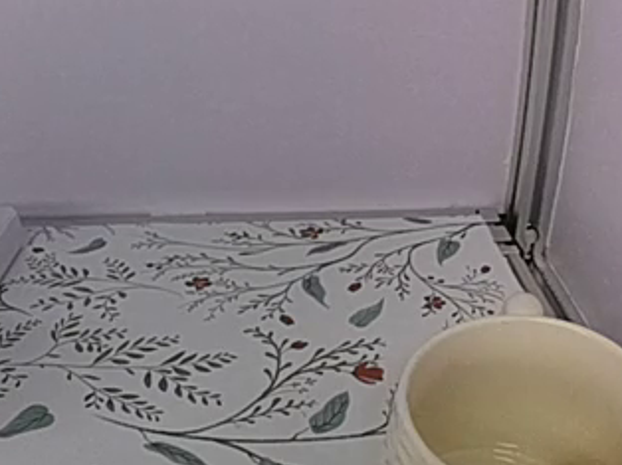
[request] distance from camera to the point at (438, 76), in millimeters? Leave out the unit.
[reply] 471
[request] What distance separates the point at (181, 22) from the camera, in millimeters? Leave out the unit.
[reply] 441
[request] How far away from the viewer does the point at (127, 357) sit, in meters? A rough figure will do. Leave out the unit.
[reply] 0.35
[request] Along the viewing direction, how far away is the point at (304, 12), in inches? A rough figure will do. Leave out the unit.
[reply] 17
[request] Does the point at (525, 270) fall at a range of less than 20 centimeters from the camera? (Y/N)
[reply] N
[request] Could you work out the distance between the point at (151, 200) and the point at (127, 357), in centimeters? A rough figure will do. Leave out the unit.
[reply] 19
